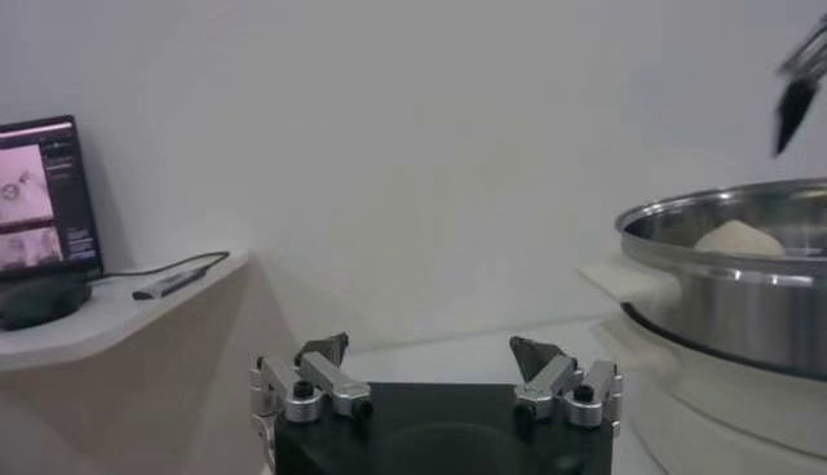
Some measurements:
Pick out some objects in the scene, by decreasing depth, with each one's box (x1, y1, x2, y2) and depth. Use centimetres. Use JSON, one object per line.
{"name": "black laptop", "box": [0, 116, 103, 312], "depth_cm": 67.0}
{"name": "metal steamer pot", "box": [583, 179, 827, 381], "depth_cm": 25.3}

